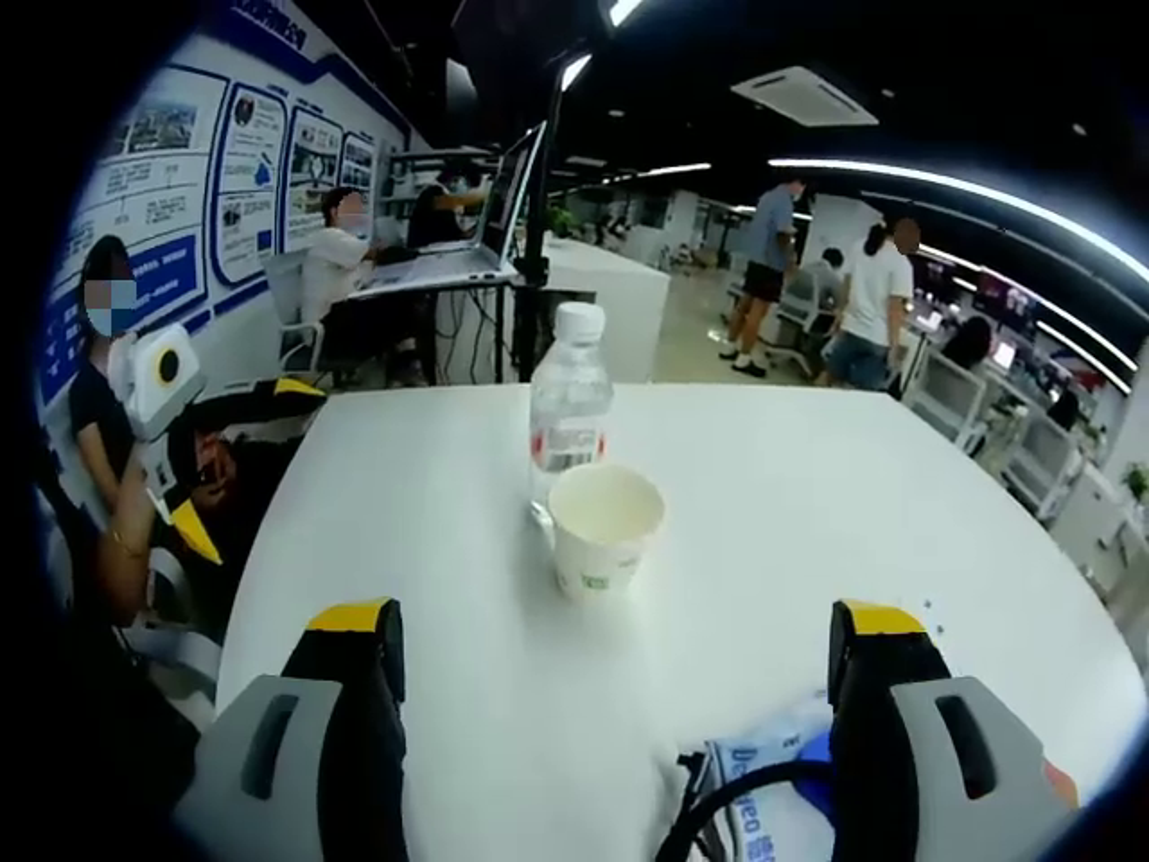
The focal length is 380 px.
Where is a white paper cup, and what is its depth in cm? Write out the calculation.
Location: (607, 510)
Endpoints: (602, 464), (615, 591)
Apparent size = √((615 − 602)² + (591 − 464)²) = 128 px
Actual size ≈ 8.4 cm
Distance = focal length × actual size / apparent size = 380 × 8.4 / 128 = 24.9 cm
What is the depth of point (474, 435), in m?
0.413
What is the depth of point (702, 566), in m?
0.301
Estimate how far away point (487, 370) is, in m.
1.832
